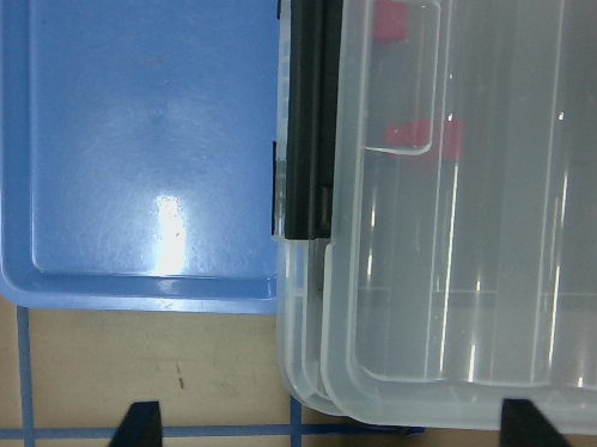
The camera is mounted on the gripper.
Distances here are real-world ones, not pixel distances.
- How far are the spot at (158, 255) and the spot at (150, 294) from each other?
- 1.4 inches
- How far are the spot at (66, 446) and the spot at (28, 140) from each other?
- 10.7 inches
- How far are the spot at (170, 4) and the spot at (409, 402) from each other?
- 14.0 inches
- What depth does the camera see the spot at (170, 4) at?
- 17.8 inches
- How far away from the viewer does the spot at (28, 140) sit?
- 18.1 inches
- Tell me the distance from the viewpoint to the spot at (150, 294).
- 18.2 inches
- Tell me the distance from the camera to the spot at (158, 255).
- 18.8 inches
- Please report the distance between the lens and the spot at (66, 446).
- 19.5 inches
